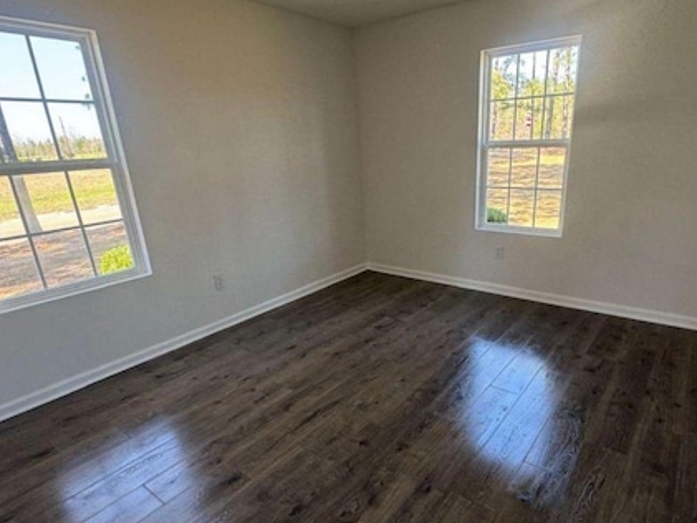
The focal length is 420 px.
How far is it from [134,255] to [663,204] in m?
3.85

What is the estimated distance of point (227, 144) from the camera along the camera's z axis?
3.55 metres

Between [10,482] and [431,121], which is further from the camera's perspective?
[431,121]

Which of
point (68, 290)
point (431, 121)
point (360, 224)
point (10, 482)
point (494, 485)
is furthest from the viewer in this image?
point (360, 224)

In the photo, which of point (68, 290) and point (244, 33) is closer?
point (68, 290)

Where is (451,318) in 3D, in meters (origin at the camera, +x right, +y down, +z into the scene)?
(0.89, 0.49, 3.48)

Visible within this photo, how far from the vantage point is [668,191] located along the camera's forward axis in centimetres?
289

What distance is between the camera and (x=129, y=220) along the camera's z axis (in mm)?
3087

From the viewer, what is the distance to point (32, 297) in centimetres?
268

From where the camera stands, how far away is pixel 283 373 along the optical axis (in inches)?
112

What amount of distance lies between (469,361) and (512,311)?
99cm

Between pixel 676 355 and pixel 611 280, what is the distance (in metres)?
0.83

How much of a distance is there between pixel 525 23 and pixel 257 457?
11.9ft

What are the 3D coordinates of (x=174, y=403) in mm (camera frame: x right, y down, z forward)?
(-1028, 863, 2596)

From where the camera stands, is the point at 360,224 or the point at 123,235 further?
the point at 360,224

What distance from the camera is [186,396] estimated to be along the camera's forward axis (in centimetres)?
266

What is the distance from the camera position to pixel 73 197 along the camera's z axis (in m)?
2.83

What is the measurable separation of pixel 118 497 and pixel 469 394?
5.95 ft

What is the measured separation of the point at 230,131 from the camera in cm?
355

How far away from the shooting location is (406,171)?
4396 mm

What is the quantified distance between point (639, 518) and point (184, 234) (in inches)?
128

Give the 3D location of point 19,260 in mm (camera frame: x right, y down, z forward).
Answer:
(-1883, 10, 2636)

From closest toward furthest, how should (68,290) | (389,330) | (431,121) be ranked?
(68,290) → (389,330) → (431,121)
